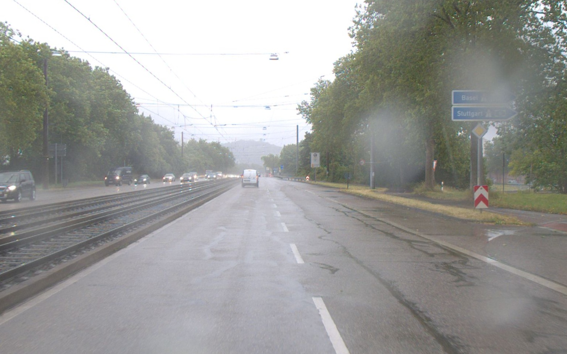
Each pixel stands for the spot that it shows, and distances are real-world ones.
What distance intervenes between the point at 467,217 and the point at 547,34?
17662 millimetres

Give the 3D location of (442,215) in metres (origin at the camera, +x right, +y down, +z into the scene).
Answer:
(5.99, 1.38, 23.81)

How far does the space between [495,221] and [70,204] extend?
20411 millimetres

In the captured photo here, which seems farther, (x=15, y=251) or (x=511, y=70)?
(x=511, y=70)

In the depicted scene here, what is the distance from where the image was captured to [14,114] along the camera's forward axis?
54.7m

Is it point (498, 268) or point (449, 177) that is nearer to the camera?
point (498, 268)

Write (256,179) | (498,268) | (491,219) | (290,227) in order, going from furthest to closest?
1. (256,179)
2. (491,219)
3. (290,227)
4. (498,268)

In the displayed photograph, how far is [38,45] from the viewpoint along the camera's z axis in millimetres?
74793

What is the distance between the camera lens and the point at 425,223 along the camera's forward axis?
1996cm

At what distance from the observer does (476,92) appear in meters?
24.4

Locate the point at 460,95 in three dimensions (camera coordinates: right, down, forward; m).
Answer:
(6.90, -3.04, 24.50)

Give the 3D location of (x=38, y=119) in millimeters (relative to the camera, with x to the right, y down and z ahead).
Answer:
(-23357, -5213, 60980)

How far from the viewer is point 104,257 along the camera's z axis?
11310 millimetres

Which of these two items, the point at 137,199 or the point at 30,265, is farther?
the point at 137,199

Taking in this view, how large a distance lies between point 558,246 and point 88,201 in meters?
25.8

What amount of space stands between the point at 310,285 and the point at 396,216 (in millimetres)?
14292

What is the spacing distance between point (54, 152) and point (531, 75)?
4688cm

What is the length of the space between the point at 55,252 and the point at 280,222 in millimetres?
7832

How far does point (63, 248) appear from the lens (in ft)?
47.8

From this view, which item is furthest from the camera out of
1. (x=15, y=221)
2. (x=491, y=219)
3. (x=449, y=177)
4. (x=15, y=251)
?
(x=449, y=177)

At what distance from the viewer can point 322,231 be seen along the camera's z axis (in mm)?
17070

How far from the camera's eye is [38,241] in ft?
49.6

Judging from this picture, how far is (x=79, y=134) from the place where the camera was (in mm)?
76397
